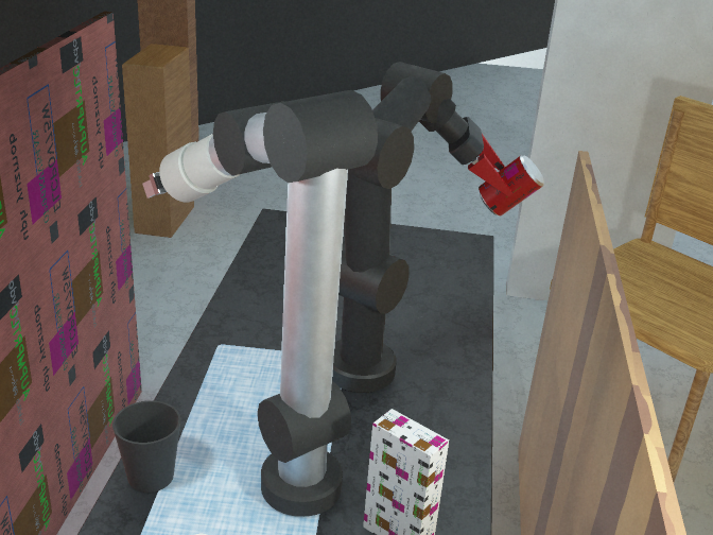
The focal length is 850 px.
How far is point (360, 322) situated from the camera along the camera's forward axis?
135.5cm

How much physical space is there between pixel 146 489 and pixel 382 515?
32.8 centimetres

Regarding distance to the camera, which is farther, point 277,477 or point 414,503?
point 277,477

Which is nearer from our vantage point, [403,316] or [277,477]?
[277,477]

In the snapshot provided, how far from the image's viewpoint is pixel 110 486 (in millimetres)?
1177

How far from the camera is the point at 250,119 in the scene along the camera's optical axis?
1107 millimetres

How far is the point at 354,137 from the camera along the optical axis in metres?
0.911

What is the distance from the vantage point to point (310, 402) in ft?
3.545

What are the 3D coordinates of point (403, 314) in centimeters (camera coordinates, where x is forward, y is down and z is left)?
(161.7, 8.9, -8.9)

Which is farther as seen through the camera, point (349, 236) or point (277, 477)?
point (349, 236)

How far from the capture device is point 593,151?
2609 millimetres

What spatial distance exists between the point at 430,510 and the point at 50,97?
1.047 m

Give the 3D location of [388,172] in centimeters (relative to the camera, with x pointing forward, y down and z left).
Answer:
(119.9, -13.4, -4.5)

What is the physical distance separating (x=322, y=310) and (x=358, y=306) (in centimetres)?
33.1

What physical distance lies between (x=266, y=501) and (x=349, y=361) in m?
0.309

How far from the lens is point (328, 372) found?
1.075 metres

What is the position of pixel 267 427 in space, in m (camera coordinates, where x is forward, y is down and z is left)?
(1.123, 0.211, 0.117)

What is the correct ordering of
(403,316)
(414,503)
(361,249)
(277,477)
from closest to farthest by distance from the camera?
(414,503) → (277,477) → (361,249) → (403,316)

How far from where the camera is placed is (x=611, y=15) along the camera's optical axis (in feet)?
7.921

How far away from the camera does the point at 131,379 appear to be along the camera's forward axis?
7.281ft

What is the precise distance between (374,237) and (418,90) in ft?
1.067

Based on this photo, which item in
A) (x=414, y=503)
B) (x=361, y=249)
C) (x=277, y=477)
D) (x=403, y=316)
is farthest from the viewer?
(x=403, y=316)

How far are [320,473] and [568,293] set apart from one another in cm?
76.7
